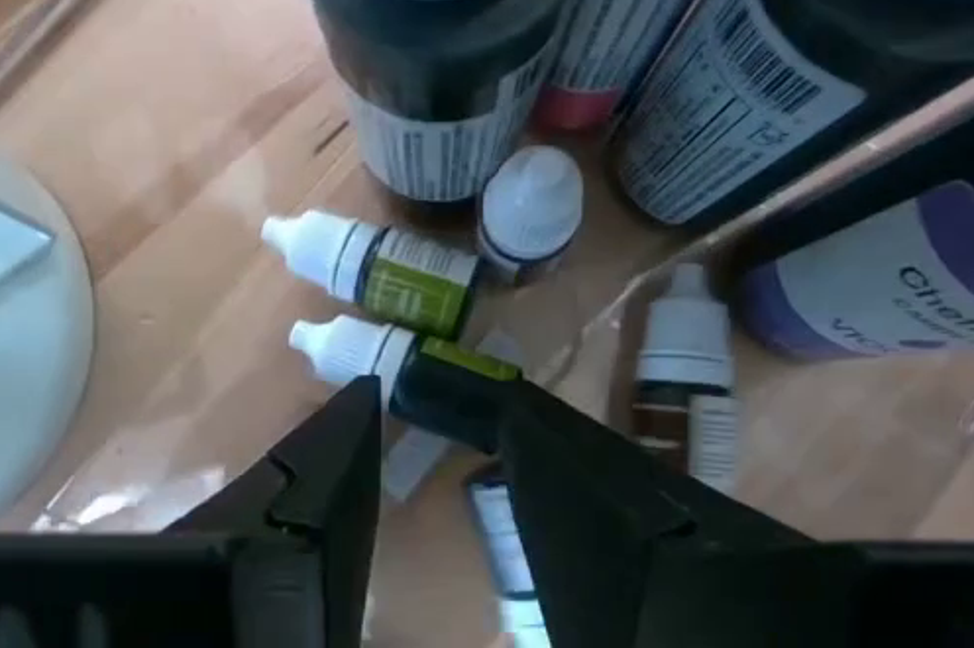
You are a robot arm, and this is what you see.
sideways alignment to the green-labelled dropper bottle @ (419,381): 0.5 cm left.
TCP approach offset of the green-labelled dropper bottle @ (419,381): 2.0 cm.
